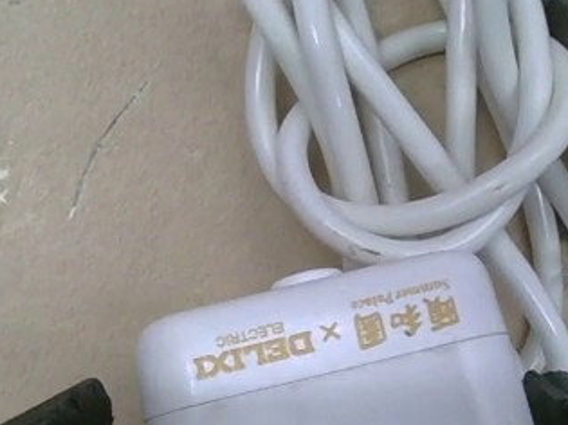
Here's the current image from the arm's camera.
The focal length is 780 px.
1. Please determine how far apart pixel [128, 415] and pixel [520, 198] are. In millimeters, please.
The actual distance between pixel [128, 415] and pixel [520, 198] is close to 102 mm.
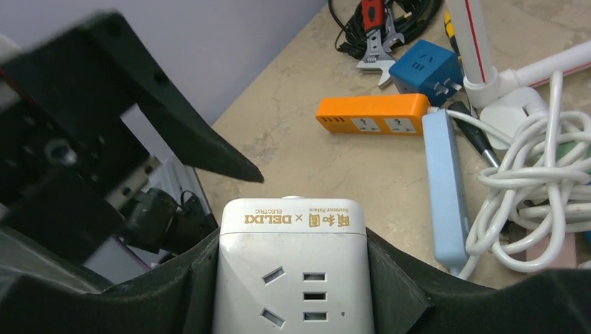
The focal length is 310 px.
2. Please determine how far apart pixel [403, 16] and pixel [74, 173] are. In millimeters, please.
The actual distance between pixel [403, 16] and pixel [74, 173] is close to 507 mm.
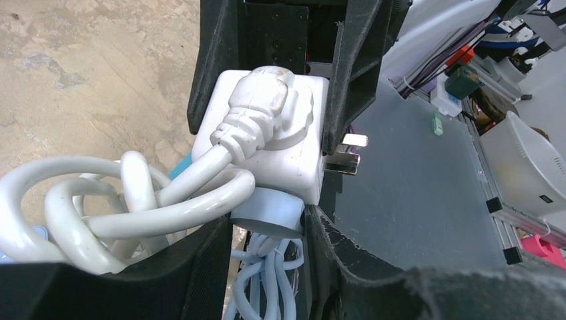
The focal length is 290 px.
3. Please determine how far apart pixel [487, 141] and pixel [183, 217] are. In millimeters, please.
The actual distance between pixel [487, 141] and pixel [183, 217] is close to 1206 mm.
